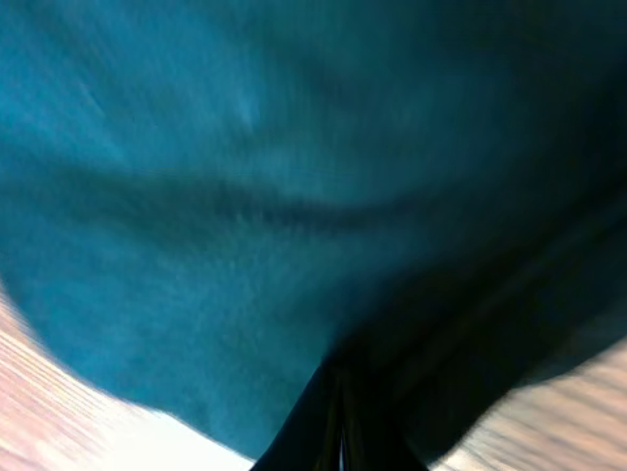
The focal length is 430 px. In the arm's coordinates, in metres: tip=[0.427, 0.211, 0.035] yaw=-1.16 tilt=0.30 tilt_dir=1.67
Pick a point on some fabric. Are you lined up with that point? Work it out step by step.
Fabric: at (260, 175)
Spot straight below the gripper: (379, 300)
Error right in the image ≈ -0.039 m
Error up in the image ≈ 0.038 m
Image right, in the arm's axes = (cos(yaw), sin(yaw)) = (cos(-1.16), sin(-1.16)) = (0.399, -0.917)
Image up, in the arm's axes = (-sin(yaw), cos(yaw)) = (0.917, 0.399)
Move = error right × image right + error up × image up = -0.039 × (0.399, -0.917) + 0.038 × (0.917, 0.399) = (0.019, 0.051) m
Target = tip + move = (0.427, 0.211) + (0.019, 0.051) = (0.446, 0.262) m
Length of the move = √(0.019² + 0.051²) = 0.054 m
Lined up (within 0.02 m)? 0.054 ≥ 0.02, so no
